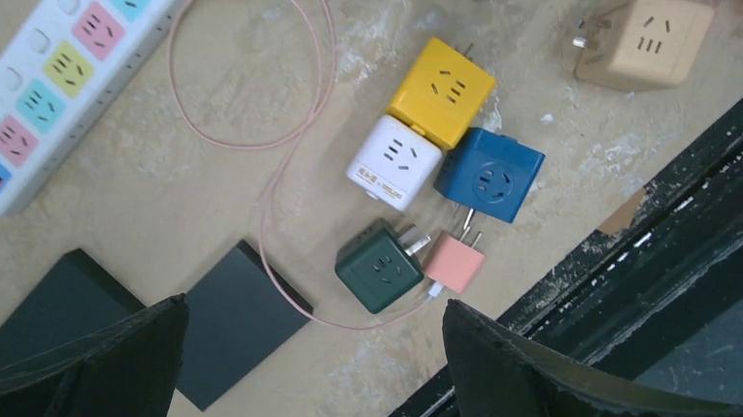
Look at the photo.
Operator: If the white power strip and the mustard-yellow cube socket traded places, would the white power strip end up to the left or right of the mustard-yellow cube socket? Format: JSON
Robot: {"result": "right"}
Operator: Looking at this photo, which side of the white power strip holds the white plug cube at pixel 395,162, right or left? Format: JSON
Robot: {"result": "right"}
